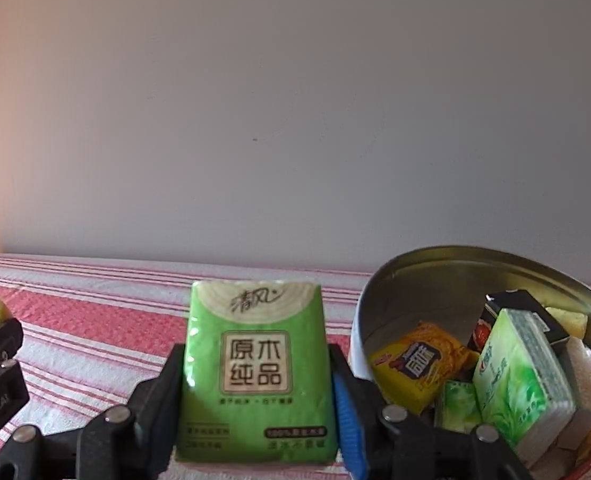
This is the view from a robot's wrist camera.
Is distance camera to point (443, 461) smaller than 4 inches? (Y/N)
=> Y.
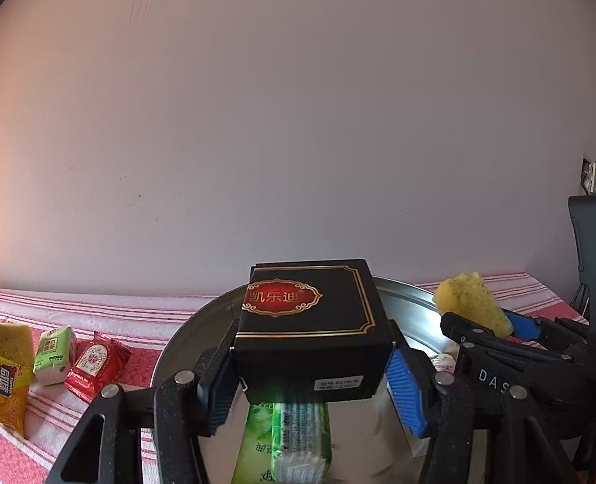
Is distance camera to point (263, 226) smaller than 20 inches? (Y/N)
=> Y.
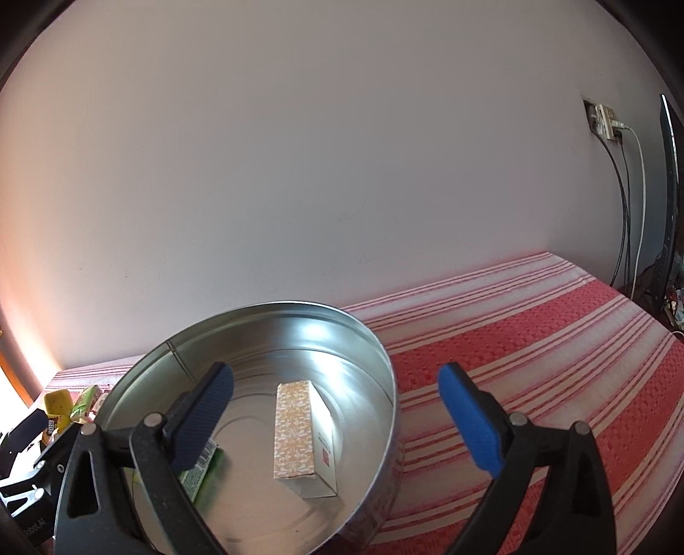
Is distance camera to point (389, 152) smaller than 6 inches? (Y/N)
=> N.
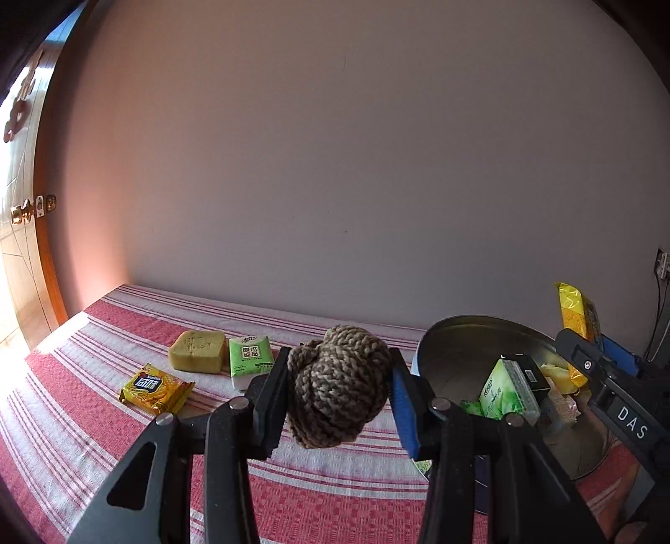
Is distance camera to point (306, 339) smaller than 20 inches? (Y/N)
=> Y.
